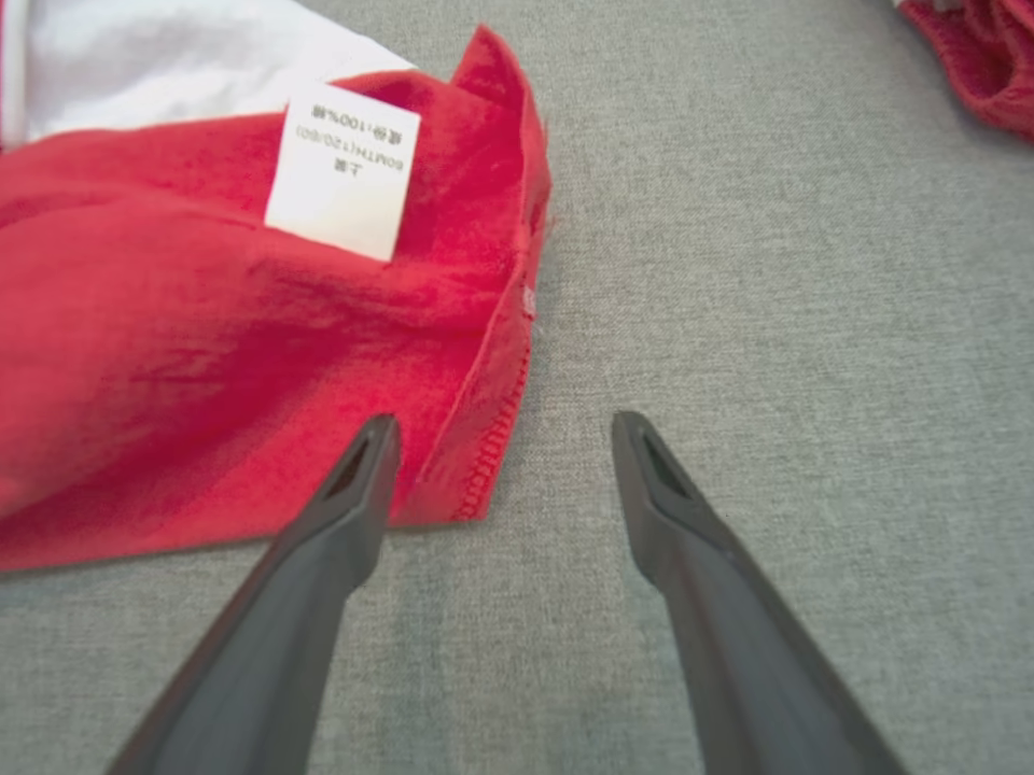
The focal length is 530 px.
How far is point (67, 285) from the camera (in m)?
0.093
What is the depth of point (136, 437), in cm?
10.4
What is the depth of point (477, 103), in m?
0.121
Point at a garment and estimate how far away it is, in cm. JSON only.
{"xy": [99, 362], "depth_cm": 9.5}
